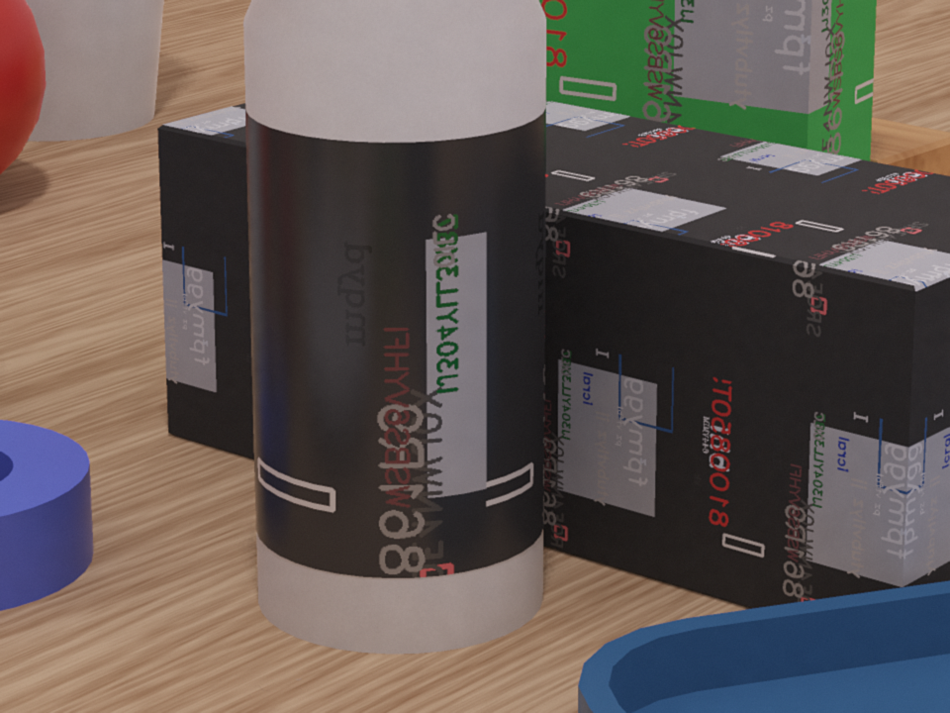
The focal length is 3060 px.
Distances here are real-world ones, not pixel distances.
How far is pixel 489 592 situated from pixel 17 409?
16.9 centimetres

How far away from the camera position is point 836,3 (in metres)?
0.712

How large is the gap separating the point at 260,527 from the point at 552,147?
11.2cm

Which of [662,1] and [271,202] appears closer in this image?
[271,202]

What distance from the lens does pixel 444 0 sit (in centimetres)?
53.0

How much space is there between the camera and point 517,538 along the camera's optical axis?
0.567 m

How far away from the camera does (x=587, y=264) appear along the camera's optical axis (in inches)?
23.09

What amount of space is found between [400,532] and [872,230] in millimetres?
106

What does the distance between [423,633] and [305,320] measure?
62 millimetres

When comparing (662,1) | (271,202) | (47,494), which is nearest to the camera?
(271,202)

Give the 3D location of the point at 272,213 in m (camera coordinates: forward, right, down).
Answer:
(0.547, -0.036, -0.026)

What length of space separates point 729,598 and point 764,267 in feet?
0.220

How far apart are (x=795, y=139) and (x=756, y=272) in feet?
0.514

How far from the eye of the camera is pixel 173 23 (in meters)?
1.089

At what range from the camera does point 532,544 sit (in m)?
0.573

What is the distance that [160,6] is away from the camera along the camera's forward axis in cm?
94.1

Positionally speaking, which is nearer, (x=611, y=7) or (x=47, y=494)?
(x=47, y=494)

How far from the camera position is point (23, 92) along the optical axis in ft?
2.738

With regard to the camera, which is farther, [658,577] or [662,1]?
[662,1]

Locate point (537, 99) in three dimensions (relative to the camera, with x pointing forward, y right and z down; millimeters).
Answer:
(548, 11, -46)

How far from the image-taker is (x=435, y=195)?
1.759 feet

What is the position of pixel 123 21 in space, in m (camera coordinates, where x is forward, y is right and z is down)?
(0.922, -0.106, -0.101)

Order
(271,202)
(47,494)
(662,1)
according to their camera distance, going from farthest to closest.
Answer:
(662,1) → (47,494) → (271,202)
